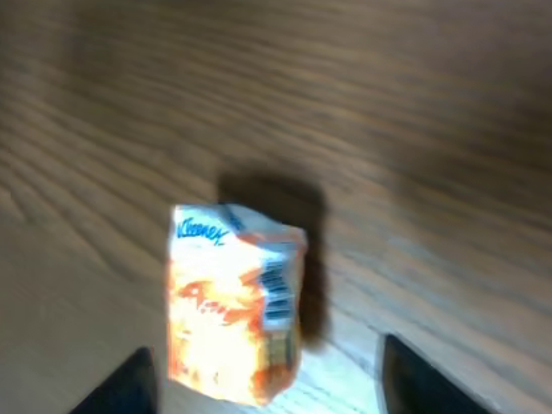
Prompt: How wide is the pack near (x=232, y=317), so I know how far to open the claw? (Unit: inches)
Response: 2.1

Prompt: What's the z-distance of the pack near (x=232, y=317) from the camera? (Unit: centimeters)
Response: 15.5

